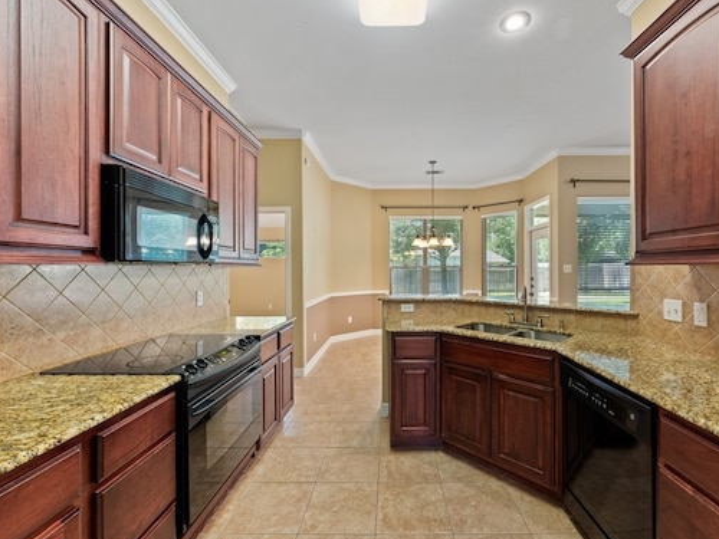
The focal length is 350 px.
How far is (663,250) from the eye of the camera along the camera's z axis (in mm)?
1457

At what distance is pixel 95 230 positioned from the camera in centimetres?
158

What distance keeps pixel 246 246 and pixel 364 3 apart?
6.45 feet

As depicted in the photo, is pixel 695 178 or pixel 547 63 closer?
pixel 695 178

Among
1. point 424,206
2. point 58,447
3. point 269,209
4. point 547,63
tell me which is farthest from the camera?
point 424,206

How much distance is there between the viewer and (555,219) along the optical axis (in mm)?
5057

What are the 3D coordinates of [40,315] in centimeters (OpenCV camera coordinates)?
(-142, 21, 170)

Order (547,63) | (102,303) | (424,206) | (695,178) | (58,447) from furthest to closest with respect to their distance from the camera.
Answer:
(424,206)
(547,63)
(102,303)
(695,178)
(58,447)

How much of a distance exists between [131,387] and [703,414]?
2.01m

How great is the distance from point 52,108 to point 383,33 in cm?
206

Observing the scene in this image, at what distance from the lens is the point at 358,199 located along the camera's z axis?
22.3ft

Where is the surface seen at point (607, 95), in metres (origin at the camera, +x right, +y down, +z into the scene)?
(2.51, -1.75, 3.38)

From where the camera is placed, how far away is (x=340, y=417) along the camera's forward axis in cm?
320

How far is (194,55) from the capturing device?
115 inches

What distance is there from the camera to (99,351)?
1.98 metres

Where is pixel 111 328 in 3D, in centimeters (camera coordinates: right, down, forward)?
(-137, 34, 208)

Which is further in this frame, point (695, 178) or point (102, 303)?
point (102, 303)

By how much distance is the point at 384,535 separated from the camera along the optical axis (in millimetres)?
1764

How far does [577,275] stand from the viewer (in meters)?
4.99

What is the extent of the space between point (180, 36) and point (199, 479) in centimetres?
293

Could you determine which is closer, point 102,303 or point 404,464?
point 102,303

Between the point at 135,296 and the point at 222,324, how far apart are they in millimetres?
789

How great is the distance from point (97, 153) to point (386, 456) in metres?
2.45
